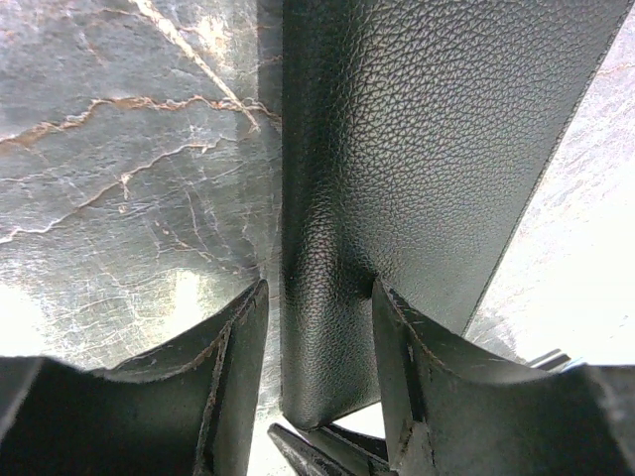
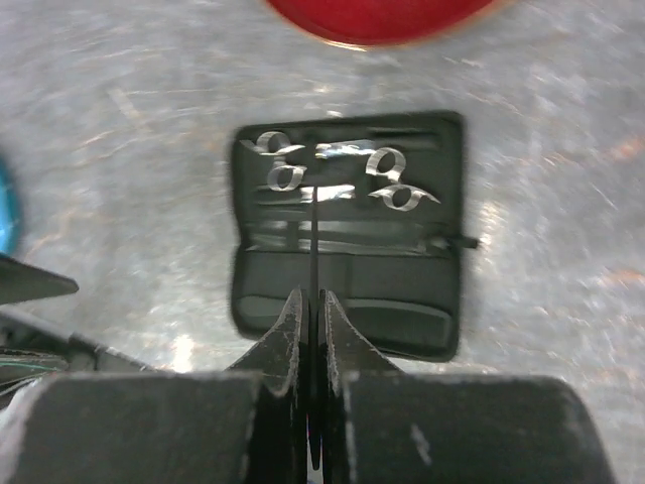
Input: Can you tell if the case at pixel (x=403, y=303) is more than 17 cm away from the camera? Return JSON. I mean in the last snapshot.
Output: {"value": true}
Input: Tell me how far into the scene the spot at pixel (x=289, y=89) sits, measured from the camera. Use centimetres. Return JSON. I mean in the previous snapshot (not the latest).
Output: {"value_cm": 10.6}
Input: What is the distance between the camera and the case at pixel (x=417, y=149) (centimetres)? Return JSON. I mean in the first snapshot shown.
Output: {"value_cm": 12.4}
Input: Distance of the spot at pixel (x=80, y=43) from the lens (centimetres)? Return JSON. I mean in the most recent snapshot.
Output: {"value_cm": 42.8}
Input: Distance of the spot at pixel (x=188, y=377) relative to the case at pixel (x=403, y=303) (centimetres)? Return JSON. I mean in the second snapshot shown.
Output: {"value_cm": 33.0}
